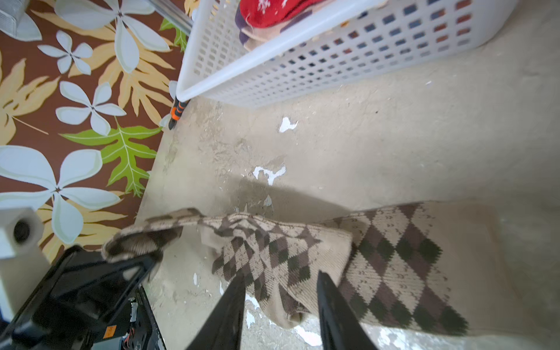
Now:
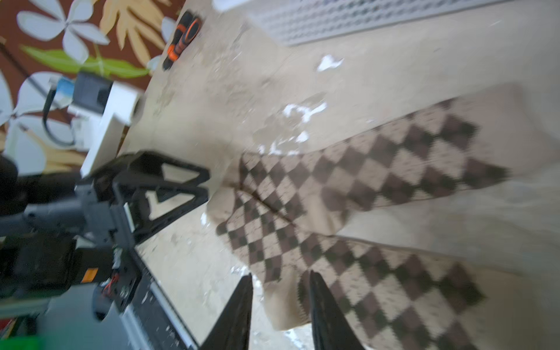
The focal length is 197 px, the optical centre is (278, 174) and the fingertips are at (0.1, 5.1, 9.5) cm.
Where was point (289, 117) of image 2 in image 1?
[258, 179]
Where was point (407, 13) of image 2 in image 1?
[349, 77]
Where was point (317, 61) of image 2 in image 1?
[278, 123]
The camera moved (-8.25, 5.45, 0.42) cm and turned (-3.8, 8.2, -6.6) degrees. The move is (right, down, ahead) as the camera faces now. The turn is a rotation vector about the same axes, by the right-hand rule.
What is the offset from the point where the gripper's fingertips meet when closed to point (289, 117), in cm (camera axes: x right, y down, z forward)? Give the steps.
Match in image 1: (258, 179)
Lens distortion: small
With the camera's turn undone = (258, 179) rotated by (3.8, -8.2, 6.6) degrees = (229, 162)
Parallax in x = 229 - 289 = -60 px
Pixels from centre = 229 - 278 = -49 px
Depth = (focal length * move right - pixels from centre * move ahead) / parallax = (197 * (-8.25) - (-49) * 0.42) / (-60) = (-1625.25 - (-20.58)) / (-60) = -1604.67 / (-60) = 26.7 cm
Right of the camera ≈ 1.5 cm
Down from the camera ≈ -7.2 cm
From the fingertips = (right, down, depth) - fingertips = (1.5, -7.2, 26.7) - (0.1, 5.1, 9.5) = (1.4, -12.3, 17.2) cm
Would the fingertips close on that exact spot? no
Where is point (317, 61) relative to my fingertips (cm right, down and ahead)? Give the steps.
Match in image 1: (278, 123)
Lens distortion: small
With the camera's turn undone = (278, 123) rotated by (3.8, -8.2, 6.6) degrees = (256, 107)
Parallax in x = 256 - 317 = -61 px
Pixels from centre = 256 - 278 = -22 px
Depth = (focal length * move right - pixels from centre * move ahead) / parallax = (197 * (-8.25) - (-22) * 0.42) / (-61) = (-1625.25 - (-9.24)) / (-61) = -1616.01 / (-61) = 26.5 cm
Right of the camera ≈ 5.3 cm
Down from the camera ≈ -14.1 cm
From the fingertips = (right, down, depth) - fingertips = (5.3, -14.1, 26.5) - (0.1, 5.1, 9.5) = (5.2, -19.2, 17.0) cm
Would the fingertips close on that exact spot? no
